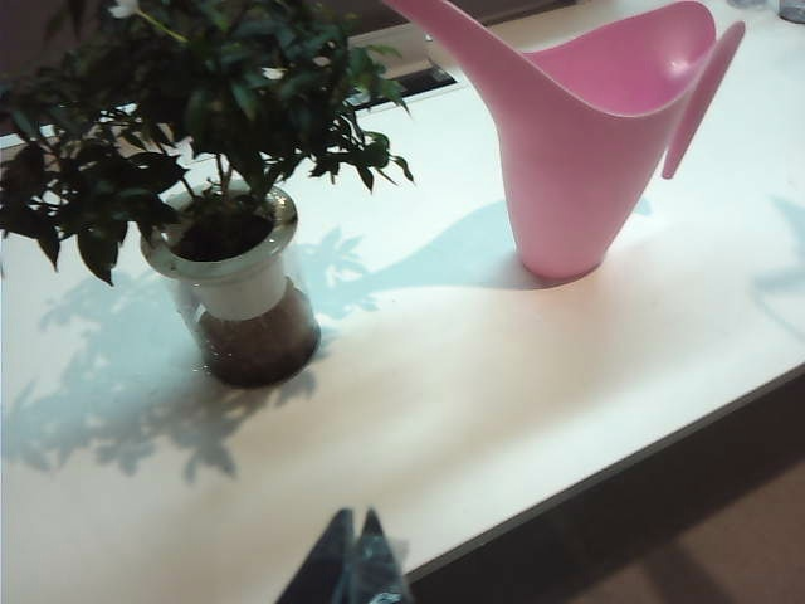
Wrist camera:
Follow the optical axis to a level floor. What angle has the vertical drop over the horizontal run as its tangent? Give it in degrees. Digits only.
48
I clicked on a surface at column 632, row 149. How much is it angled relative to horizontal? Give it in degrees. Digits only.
82
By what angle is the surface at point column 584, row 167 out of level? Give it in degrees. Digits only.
80
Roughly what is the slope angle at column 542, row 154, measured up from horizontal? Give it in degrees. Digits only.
76
